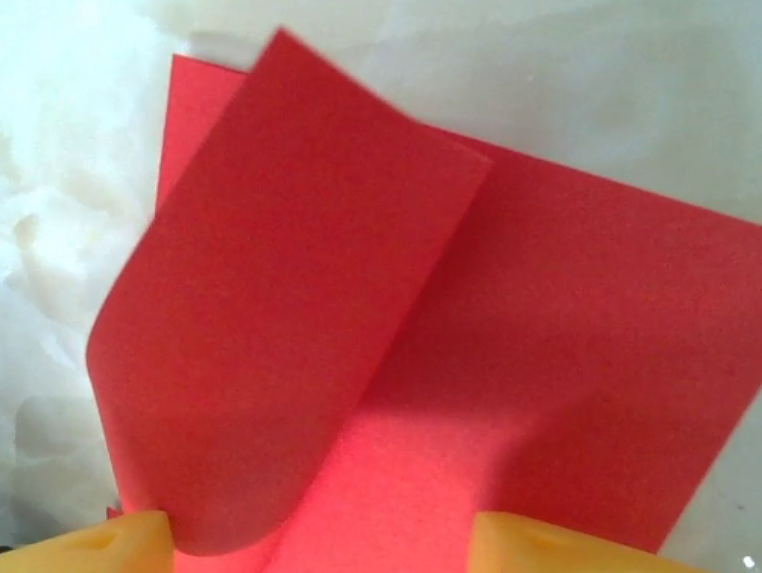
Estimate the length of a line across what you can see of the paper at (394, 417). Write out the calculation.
True size: about 9.1 cm
Edge pixels: (105, 302), (672, 528)
Apparent size = sqrt((672 - 105)^2 + (528 - 302)^2) = 610 px
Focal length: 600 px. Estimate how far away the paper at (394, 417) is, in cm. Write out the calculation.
Depth = focal length * true size / apparent size = 600 * 9.1 / 610 = 9.0 cm
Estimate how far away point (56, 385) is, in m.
0.134
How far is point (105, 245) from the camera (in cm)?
11.6
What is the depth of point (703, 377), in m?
0.078
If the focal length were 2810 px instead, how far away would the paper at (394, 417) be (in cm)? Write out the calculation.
Depth = focal length * true size / apparent size = 2810 * 9.1 / 610 = 41.9 cm
